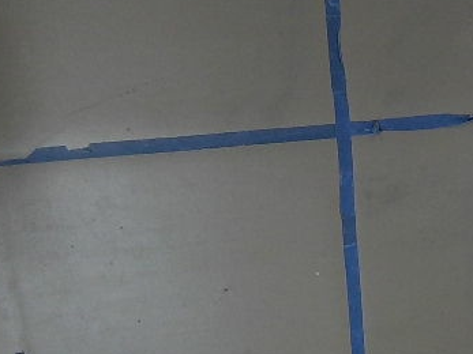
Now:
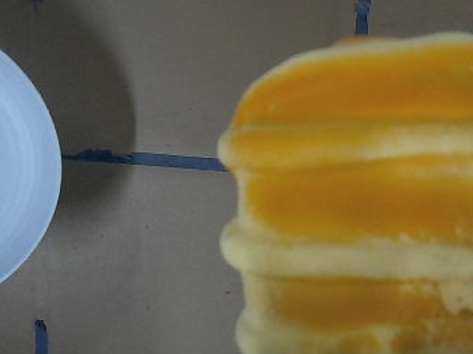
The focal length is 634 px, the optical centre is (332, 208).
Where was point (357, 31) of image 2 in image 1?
out of view
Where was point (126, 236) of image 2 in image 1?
[98, 242]
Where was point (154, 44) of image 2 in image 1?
[92, 13]
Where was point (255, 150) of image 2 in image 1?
moved
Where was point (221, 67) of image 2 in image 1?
[173, 27]
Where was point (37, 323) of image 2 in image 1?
out of view
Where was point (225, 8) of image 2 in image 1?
out of view
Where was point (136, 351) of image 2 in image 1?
out of view
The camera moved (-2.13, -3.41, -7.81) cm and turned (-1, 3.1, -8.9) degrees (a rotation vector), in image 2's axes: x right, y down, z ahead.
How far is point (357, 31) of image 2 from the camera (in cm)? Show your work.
In image 1: out of view, so can't triangulate
Depth by eye ~ 49.0 cm
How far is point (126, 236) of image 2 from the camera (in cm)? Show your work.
In image 1: (98, 242)
Lens distortion: small
With the camera's turn undone = (98, 242) rotated by (1, -3.1, 8.9) degrees = (57, 191)
Disparity in x = 57 - 126 = -69 px
Pixels from centre = 57 - 332 = -275 px
Depth = (focal length * move right - pixels from centre * move ahead) / disparity = (634 * (-2.13) - (-275) * (-7.81)) / (-69) = (-1350.42 - 2147.75) / (-69) = -3498.17 / (-69) = 50.7 cm
